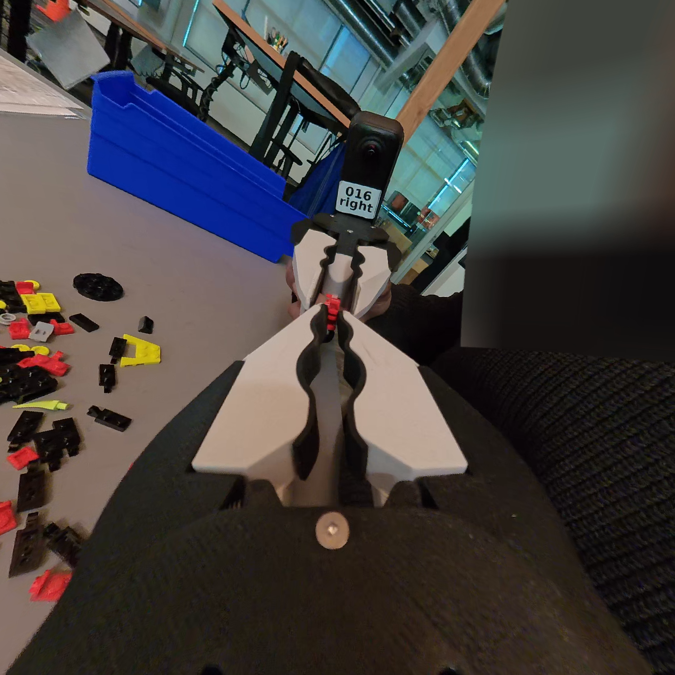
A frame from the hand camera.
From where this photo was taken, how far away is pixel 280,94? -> 134.6 cm
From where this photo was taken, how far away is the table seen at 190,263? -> 34.6 cm
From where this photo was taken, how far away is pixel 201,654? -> 3.8 cm
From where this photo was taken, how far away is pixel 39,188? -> 28.0 cm
